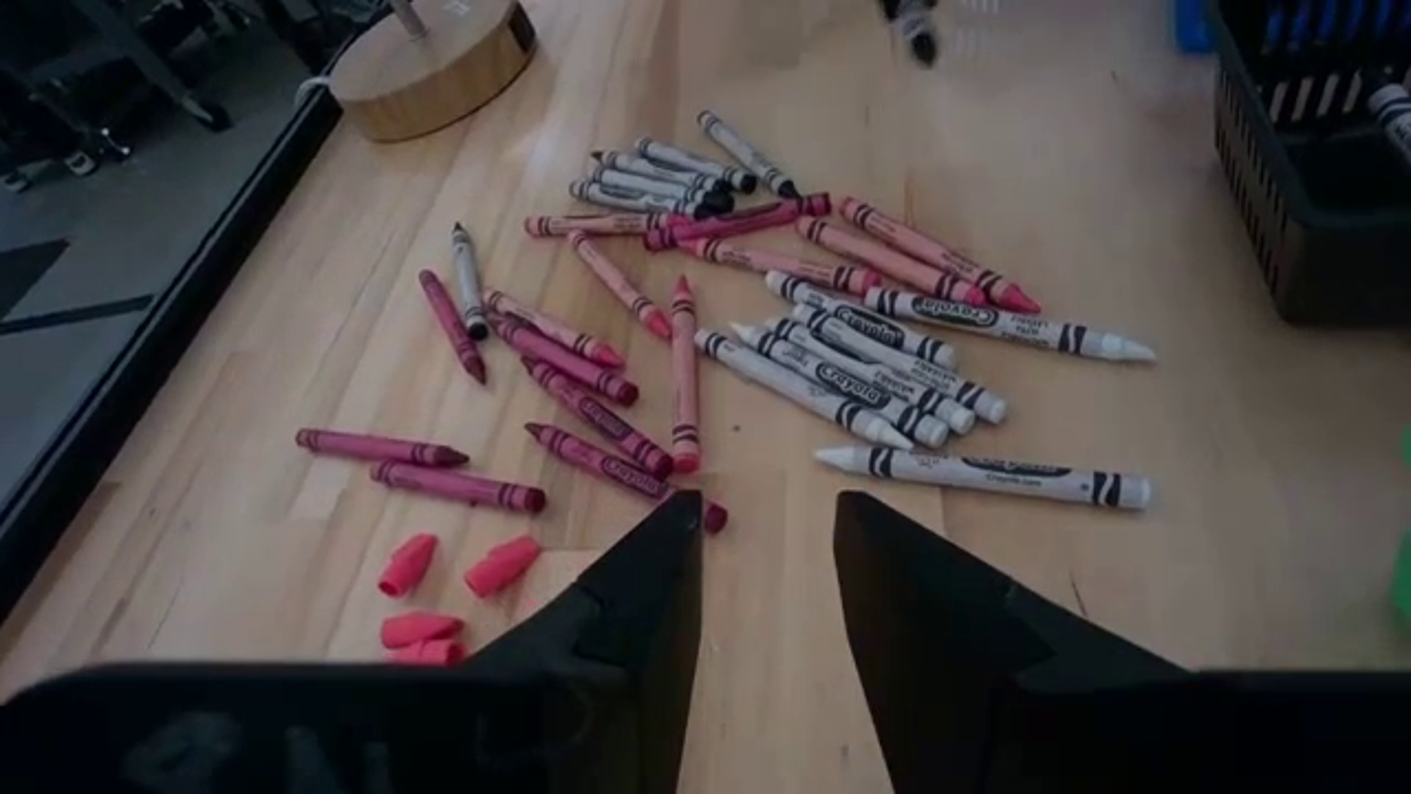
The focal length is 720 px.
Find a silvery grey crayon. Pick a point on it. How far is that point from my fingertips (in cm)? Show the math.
Where the fingertips would meet: pixel (776, 528), depth ≈ 11.0 cm
Silvery grey crayon: pixel (1105, 488), depth ≈ 19.3 cm
Ahead = object depth − fingertip depth = 19.3 − 11.0 = 8.3 cm
Right of the fingertips ≈ 9.7 cm
Down from the fingertips ≈ 0.4 cm
Straight-line distance = √(ahead² + right² + down²) = √(8.3² + 9.7² + 0.4²) = 12.8 cm
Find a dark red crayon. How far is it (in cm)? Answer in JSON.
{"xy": [468, 488], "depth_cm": 25.9}
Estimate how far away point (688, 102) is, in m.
0.382
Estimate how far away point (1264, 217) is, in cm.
20.0
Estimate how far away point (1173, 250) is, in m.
0.236
